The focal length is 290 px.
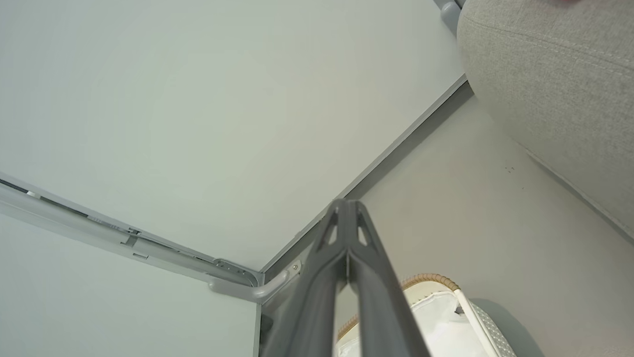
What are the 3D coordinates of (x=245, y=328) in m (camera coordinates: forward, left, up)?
(0.835, 0.207, -0.437)

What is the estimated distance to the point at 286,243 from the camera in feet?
3.159

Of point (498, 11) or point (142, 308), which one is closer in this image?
point (498, 11)

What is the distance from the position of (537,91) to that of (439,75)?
463mm

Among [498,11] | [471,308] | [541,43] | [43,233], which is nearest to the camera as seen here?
[541,43]

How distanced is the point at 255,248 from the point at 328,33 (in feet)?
2.260

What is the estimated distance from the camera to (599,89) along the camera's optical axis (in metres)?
0.187

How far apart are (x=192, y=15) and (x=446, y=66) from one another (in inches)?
22.07

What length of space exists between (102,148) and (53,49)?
0.230m

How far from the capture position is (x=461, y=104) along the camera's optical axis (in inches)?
29.01

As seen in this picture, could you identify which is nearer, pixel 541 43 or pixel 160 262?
pixel 541 43

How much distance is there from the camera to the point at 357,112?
716 mm

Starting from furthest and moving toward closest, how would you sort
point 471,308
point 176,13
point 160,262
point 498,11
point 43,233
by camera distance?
point 160,262 > point 43,233 > point 176,13 > point 471,308 > point 498,11

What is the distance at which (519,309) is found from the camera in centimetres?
41.8

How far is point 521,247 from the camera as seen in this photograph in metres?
0.458

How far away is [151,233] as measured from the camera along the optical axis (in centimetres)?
88.7

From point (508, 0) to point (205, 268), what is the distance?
962mm

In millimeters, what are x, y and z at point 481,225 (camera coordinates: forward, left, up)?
(536, -322, -91)

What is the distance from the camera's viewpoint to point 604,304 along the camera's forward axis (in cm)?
34.0

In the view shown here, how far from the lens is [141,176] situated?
773 millimetres

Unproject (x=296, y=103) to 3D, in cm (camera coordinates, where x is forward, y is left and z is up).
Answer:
(69.3, 4.8, 17.9)

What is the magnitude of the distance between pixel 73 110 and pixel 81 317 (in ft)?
1.474
